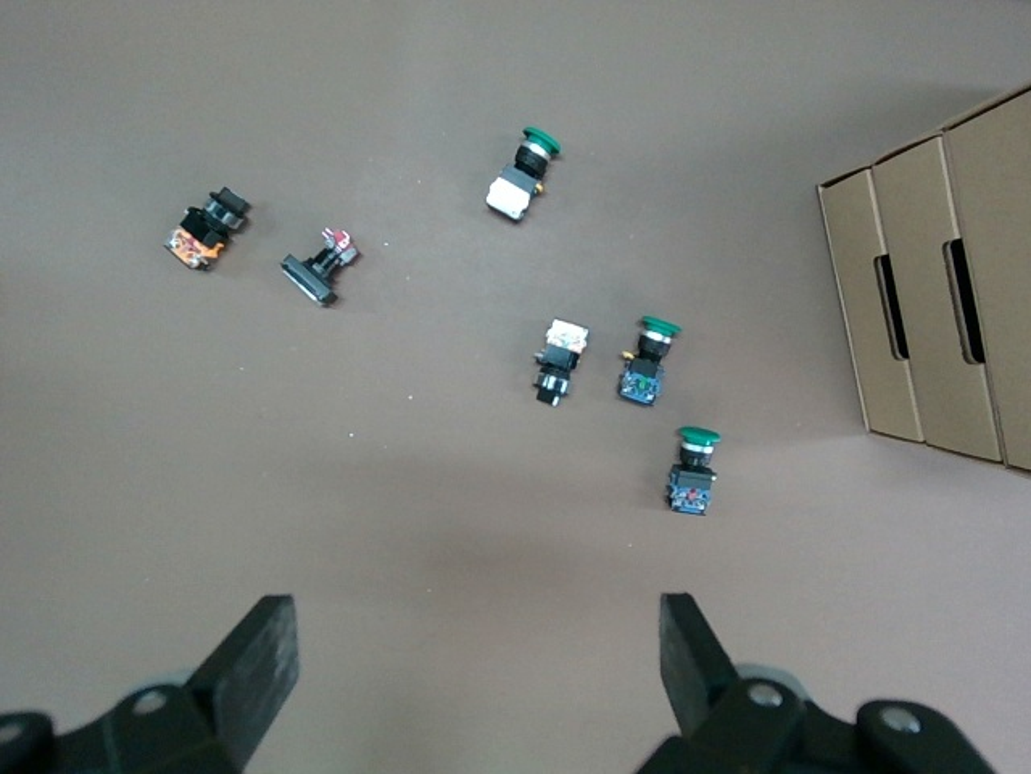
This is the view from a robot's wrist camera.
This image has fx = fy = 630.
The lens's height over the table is 59 cm.
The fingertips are 44 cm off the table.
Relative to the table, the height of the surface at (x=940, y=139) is 17 cm.
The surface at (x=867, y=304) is 4 cm above the table.
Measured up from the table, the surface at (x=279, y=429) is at 0 cm.
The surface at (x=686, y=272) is 0 cm above the table.
